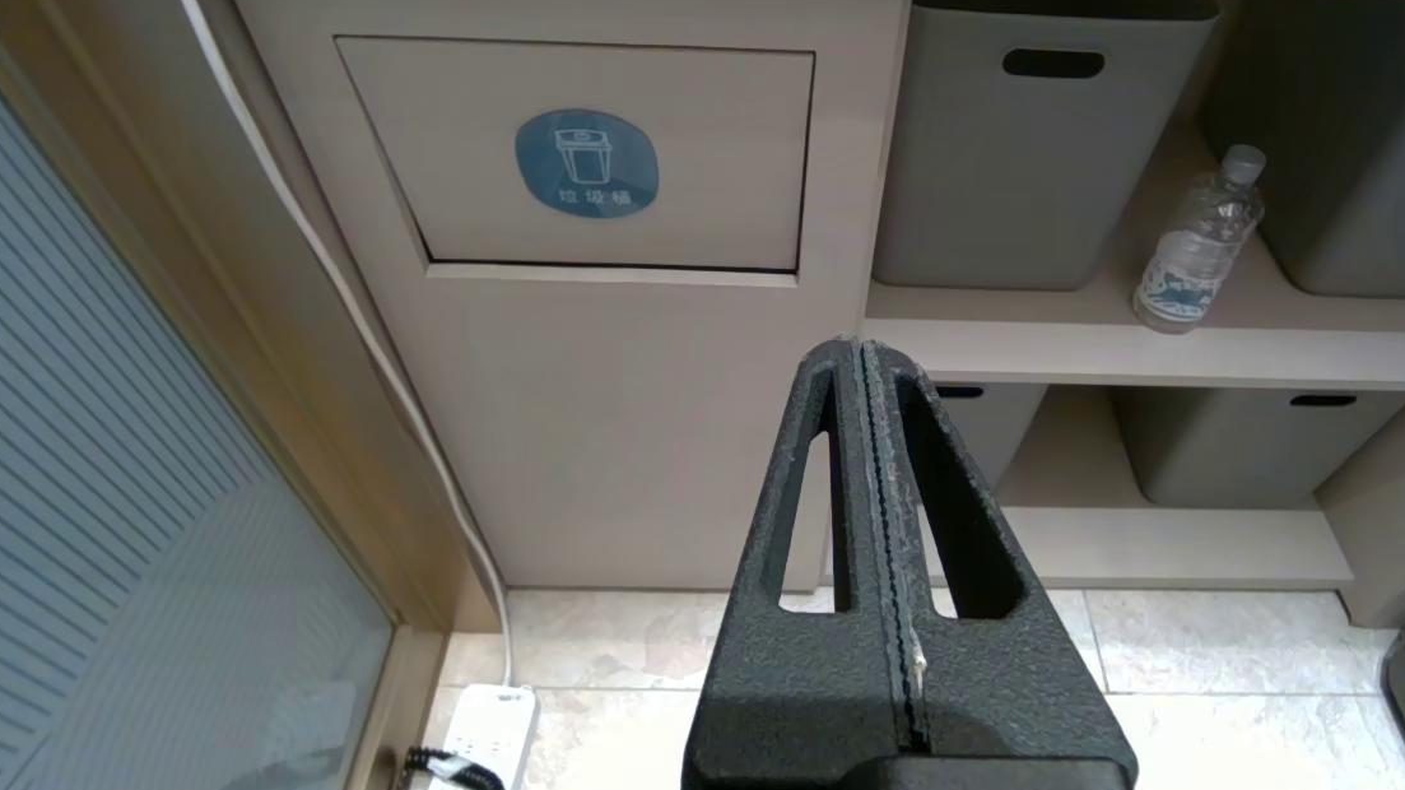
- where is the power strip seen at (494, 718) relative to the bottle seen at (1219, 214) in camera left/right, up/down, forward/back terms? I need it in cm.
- left by 74.0 cm, down by 55.0 cm, forward by 25.3 cm
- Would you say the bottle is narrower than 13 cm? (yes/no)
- yes
